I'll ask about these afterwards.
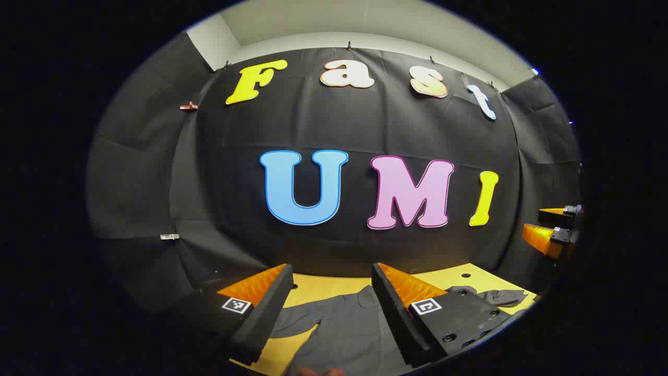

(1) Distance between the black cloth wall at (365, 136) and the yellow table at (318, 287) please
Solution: Around 71.0 centimeters
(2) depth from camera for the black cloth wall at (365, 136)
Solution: Around 59.0 centimeters
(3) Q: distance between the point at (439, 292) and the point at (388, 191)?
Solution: Around 54.4 centimeters
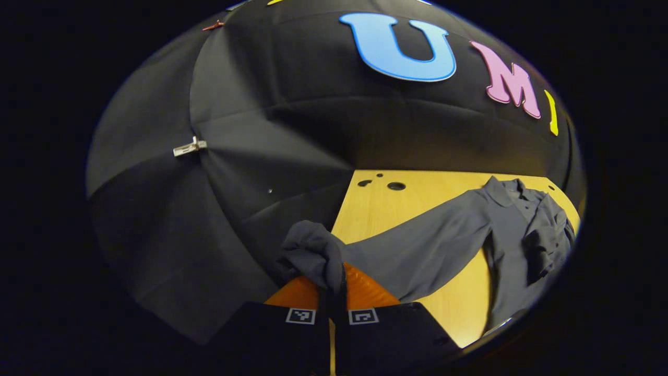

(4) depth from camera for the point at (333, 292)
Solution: Around 8.6 centimeters
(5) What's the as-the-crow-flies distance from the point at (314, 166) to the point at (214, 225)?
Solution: Around 36.4 centimeters
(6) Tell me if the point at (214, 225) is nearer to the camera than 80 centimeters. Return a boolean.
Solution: True
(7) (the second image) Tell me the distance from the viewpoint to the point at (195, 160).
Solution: Around 32.0 centimeters
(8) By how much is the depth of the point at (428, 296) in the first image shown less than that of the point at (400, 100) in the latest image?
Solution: 28.2 centimeters
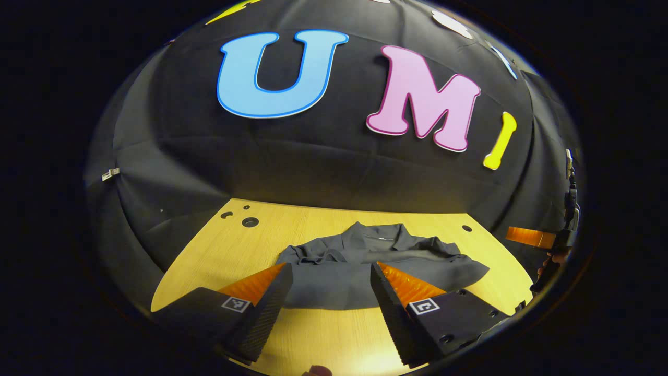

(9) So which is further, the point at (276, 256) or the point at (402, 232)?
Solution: The point at (402, 232)
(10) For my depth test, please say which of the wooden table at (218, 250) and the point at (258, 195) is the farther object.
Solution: The point at (258, 195)
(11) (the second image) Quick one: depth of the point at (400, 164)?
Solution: Around 50.8 centimeters
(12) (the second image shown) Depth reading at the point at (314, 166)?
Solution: Around 50.8 centimeters
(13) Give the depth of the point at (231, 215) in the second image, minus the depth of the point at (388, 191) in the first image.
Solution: -17.5 centimeters
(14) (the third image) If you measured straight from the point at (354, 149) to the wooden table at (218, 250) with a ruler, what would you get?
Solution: Around 45.4 centimeters
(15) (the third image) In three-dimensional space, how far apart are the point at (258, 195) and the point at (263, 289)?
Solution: Around 46.1 centimeters
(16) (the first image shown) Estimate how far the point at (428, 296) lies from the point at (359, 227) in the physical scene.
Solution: Around 56.0 centimeters
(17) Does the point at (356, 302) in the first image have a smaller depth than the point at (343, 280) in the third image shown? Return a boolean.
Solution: False
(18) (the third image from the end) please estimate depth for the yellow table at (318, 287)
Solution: Around 58.5 centimeters
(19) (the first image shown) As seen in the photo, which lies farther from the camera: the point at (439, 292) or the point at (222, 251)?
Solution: The point at (222, 251)
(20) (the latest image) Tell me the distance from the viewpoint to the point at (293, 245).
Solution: Around 39.3 centimeters
